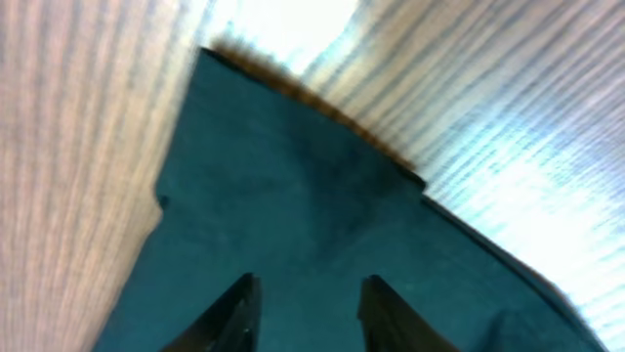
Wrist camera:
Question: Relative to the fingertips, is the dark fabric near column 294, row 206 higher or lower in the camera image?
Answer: higher

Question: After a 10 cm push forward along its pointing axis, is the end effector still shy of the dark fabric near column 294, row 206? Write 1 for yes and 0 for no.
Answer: 0

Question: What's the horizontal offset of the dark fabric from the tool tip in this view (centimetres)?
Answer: left: 0.8

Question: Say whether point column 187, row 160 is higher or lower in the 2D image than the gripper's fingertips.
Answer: higher

